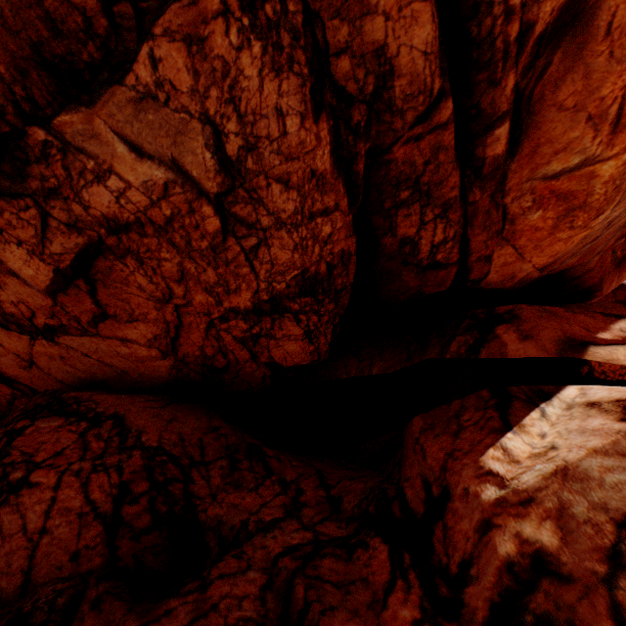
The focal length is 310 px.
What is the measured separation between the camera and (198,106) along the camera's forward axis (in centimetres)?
548

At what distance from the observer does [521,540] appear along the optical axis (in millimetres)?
3166

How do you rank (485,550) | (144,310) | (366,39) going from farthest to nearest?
1. (144,310)
2. (366,39)
3. (485,550)

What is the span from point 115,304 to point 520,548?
26.9 ft

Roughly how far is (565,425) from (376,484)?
290 cm

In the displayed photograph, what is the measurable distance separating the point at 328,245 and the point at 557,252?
482 centimetres

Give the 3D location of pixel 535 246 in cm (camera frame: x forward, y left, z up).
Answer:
(657, -467, 139)

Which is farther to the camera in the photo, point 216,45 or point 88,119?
point 88,119

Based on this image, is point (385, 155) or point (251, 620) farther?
point (385, 155)

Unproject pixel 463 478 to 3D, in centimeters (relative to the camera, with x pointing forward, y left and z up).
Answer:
(387, -185, -205)

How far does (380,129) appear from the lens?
5.52 meters

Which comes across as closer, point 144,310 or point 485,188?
point 485,188

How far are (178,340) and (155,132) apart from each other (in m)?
4.43

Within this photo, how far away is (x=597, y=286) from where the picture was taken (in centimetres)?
804

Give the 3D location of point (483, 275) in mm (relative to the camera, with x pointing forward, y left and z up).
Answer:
(7109, -3877, 855)

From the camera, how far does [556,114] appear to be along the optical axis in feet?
17.3

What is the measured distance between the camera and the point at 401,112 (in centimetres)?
525

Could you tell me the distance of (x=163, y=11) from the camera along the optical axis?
5410mm

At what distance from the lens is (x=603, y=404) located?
13.3ft

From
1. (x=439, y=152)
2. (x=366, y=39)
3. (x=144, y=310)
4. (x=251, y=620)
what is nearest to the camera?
(x=251, y=620)

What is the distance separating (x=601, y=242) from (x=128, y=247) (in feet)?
33.4

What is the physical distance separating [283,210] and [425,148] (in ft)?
9.07

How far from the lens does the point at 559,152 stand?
18.1 feet
